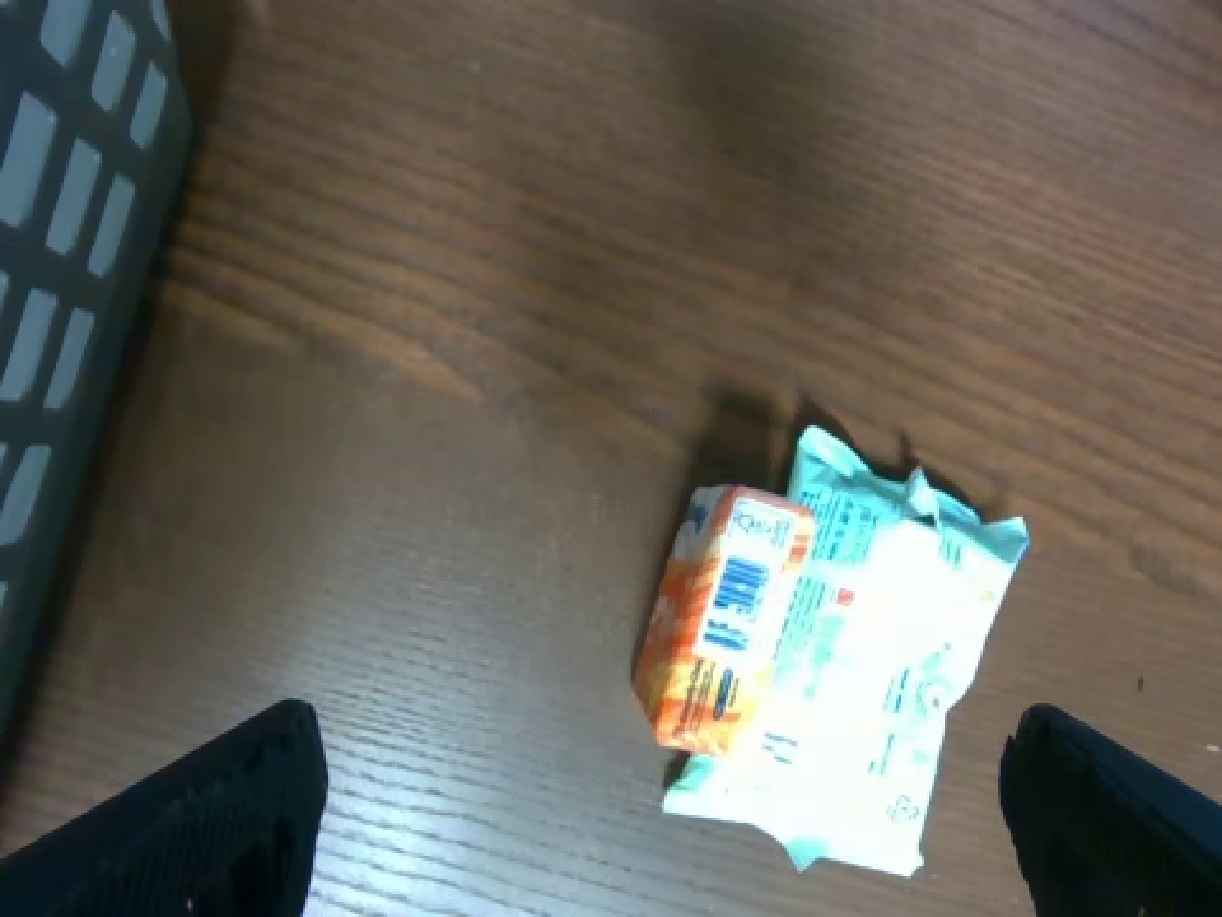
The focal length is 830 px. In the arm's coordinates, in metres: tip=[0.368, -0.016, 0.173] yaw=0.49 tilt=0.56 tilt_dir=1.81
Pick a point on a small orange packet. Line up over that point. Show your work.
Small orange packet: at (706, 663)
Spot straight below the gripper: (570, 605)
Gap right in the picture ≈ 0.035 m
Gap up in the picture ≈ -0.011 m
Picture right, in the arm's axes = (cos(yaw), sin(yaw)) = (cos(0.49), sin(0.49)) = (0.882, 0.471)
Picture up, in the arm's axes = (-sin(yaw), cos(yaw)) = (-0.471, 0.882)
Move = gap right * picture right + gap up * picture up = 0.035 * (0.882, 0.471) + (-0.011) * (-0.471, 0.882) = (0.036, 0.007) m
Target = tip + move = (0.368, -0.016) + (0.036, 0.007) = (0.404, -0.009) m
Length of the move = sqrt(0.036^2 + 0.007^2) = 0.037 m
Lined up already (within 0.02 m)? 0.037 >= 0.02, so no
